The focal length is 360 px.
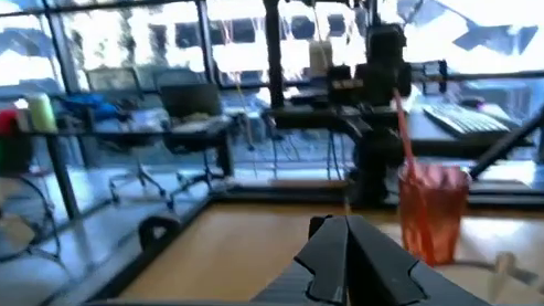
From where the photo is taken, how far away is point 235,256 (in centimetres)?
59.1

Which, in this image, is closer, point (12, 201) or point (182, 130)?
point (182, 130)

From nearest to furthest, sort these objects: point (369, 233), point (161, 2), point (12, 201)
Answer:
1. point (369, 233)
2. point (12, 201)
3. point (161, 2)

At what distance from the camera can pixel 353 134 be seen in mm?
606

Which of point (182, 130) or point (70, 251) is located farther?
point (70, 251)

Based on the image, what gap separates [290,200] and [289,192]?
0.027 m

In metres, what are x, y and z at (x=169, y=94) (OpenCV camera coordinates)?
(-0.603, -0.345, 2.203)

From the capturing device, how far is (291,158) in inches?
117.34

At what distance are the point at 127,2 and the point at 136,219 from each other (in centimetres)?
192.0

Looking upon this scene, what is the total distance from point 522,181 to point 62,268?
2.333 m

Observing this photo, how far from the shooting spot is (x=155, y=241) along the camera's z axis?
63.4cm

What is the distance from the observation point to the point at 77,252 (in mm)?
2310

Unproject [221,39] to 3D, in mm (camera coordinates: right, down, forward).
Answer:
(-435, -994, 3231)

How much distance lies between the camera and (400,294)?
0.058 metres

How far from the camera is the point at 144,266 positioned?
23.06 inches

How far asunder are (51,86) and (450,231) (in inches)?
157.06

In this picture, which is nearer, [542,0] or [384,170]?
[384,170]

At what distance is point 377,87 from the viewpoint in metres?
0.586

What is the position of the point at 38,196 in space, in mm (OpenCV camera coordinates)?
(-1508, 283, 2431)

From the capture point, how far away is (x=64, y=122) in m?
2.396

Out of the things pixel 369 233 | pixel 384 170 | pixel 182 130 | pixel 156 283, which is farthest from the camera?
pixel 182 130

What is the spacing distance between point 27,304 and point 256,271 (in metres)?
1.847

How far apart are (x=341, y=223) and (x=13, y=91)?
4425 millimetres
